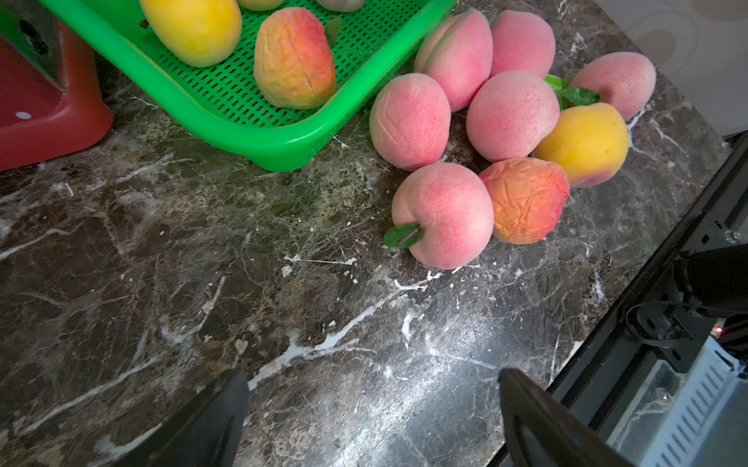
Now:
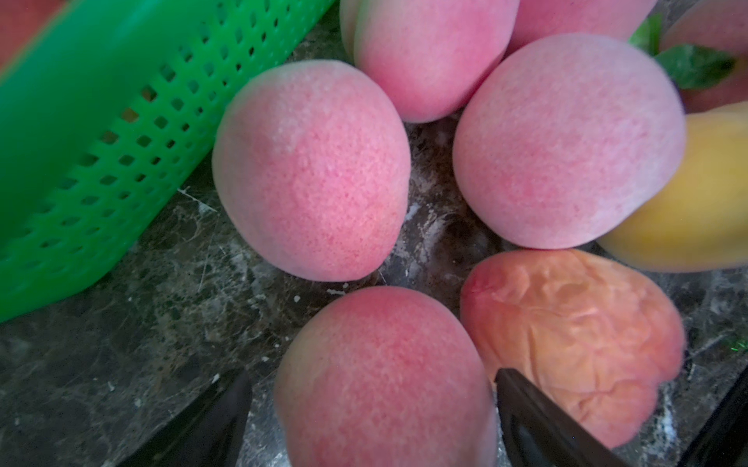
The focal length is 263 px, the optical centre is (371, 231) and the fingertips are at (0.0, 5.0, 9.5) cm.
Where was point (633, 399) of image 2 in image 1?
[546, 195]
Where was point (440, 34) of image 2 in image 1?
[462, 68]
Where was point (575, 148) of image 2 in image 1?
[514, 104]
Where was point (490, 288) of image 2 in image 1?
[486, 175]
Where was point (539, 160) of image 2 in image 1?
[502, 110]
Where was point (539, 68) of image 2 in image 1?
[500, 79]
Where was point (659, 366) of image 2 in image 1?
[555, 184]
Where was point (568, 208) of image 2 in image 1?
[515, 129]
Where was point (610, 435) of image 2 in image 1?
[539, 213]
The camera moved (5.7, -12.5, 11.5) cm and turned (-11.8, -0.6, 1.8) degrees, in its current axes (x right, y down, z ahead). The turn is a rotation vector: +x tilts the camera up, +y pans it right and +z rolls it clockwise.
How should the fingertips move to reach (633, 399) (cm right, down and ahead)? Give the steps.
Match in image 1: (546, 195)
Lens distortion: small
Without the rotation = (546, 195) rotated by (11.8, 0.6, -1.8) degrees = (557, 131)
Shift in y = 131 - 399 = -268 px
Pixels from centre = 131 - 231 = -100 px
Depth = (focal length * move down - pixels from centre * move ahead) / shift = (263 * (-12.5) - (-100) * 11.5) / (-268) = (-3287.5 - (-1150)) / (-268) = -2137.5 / (-268) = 8.0 cm
Right of the camera: about 8.0 cm
Down from the camera: about 4.8 cm
From the fingertips = (right, down, depth) - fingertips = (8.0, 4.8, 8.0) - (0.0, 5.0, 9.5) = (8.0, -0.2, -1.5) cm
Between the fingers? no
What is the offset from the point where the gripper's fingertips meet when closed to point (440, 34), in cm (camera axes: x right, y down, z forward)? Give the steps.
Match in image 1: (462, 68)
Lens distortion: small, but non-square pixels can throw off triangulation
Depth: about 9.2 cm
Right of the camera: about 2.4 cm
Down from the camera: about -6.5 cm
From the fingertips = (right, down, depth) - fingertips = (2.4, -6.5, 9.2) - (0.0, 5.0, 9.5) = (2.4, -11.5, -0.3) cm
Between the fingers? no
